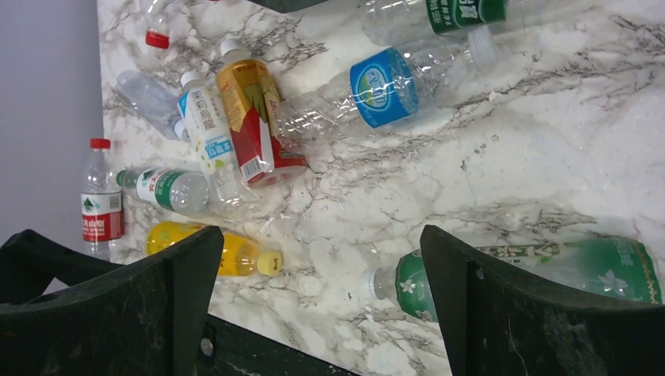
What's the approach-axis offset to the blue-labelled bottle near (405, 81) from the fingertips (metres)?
Approx. 0.173 metres.
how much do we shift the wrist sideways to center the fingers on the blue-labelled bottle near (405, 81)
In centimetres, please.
6.8 centimetres right.
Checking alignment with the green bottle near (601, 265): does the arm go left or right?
Right.
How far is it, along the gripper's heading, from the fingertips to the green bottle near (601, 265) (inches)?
Approx. 0.7 inches.
